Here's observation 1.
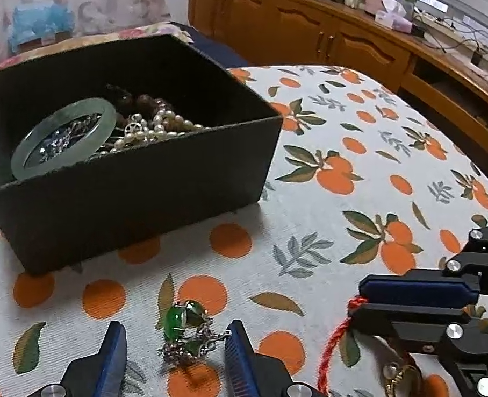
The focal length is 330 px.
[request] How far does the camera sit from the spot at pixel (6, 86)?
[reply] 6.3 in
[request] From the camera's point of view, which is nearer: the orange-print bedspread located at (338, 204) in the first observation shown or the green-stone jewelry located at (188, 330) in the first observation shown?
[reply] The green-stone jewelry
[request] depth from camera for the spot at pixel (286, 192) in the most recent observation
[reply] 7.8 in
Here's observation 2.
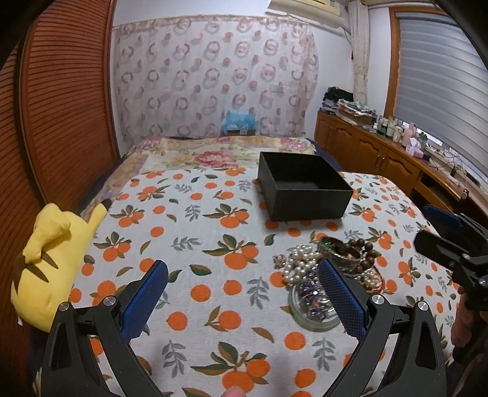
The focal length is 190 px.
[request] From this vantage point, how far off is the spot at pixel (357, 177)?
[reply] 16.1 in
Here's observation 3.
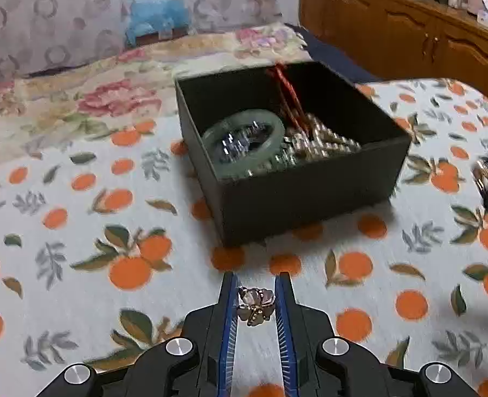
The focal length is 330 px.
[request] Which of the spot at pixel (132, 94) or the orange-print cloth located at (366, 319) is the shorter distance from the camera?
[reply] The orange-print cloth located at (366, 319)
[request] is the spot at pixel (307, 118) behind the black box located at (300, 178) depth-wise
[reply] Yep
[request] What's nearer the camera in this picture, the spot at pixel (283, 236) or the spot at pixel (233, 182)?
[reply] The spot at pixel (233, 182)
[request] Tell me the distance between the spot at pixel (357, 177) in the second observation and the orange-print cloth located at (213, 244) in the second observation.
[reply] 15.3 in
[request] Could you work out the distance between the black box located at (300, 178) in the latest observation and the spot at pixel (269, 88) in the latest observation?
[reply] 5.0 in
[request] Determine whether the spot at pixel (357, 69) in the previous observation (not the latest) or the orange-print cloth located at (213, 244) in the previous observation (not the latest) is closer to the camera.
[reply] The orange-print cloth located at (213, 244) in the previous observation (not the latest)
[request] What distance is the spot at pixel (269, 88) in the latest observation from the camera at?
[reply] 10.7 in
